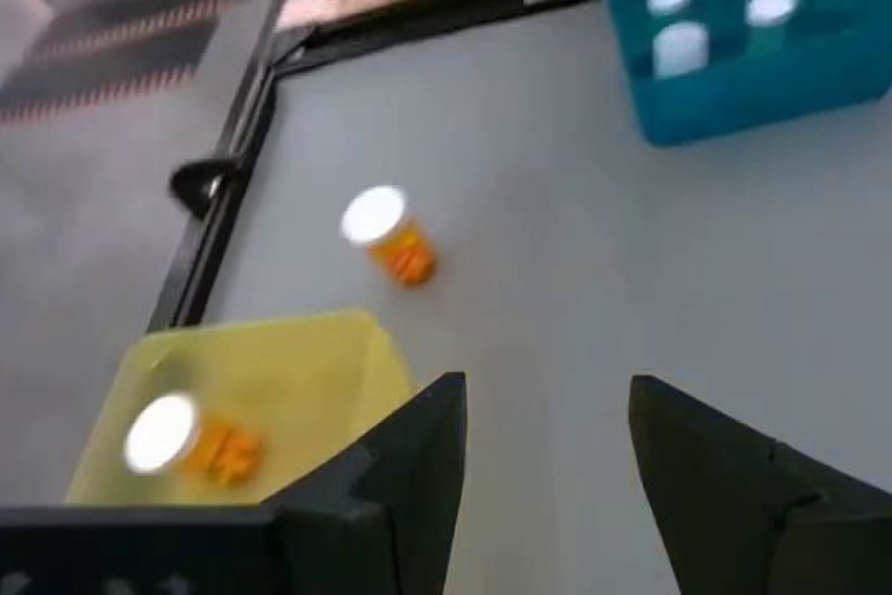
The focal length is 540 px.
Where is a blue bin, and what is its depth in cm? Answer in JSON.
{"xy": [833, 68], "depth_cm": 34.4}
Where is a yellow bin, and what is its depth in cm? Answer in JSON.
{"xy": [301, 377], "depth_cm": 39.8}
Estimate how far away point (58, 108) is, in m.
2.806
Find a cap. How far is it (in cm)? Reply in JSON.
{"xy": [161, 437], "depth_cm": 32.7}
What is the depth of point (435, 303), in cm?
39.6
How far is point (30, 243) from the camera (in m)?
2.297
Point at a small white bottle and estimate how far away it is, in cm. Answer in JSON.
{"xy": [679, 43], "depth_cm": 35.2}
